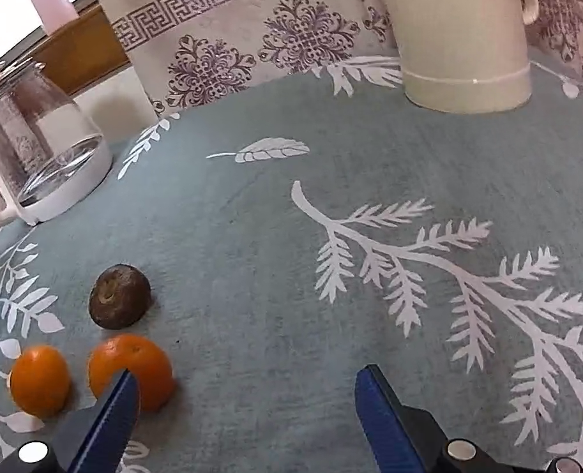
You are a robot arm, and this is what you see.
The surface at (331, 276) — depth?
19.4 centimeters.
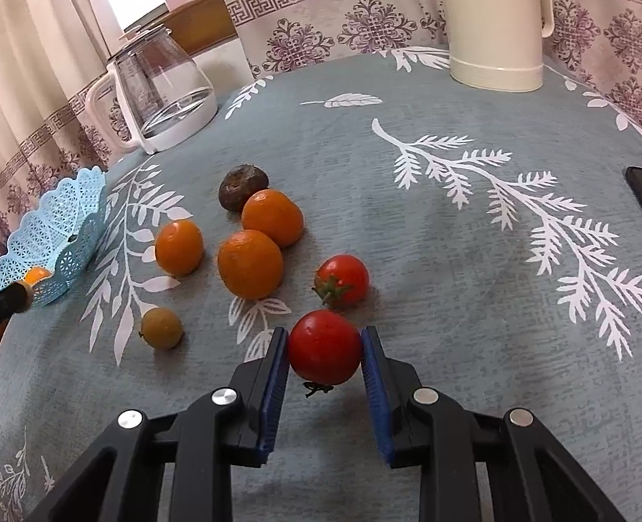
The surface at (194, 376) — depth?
16.2 centimeters.
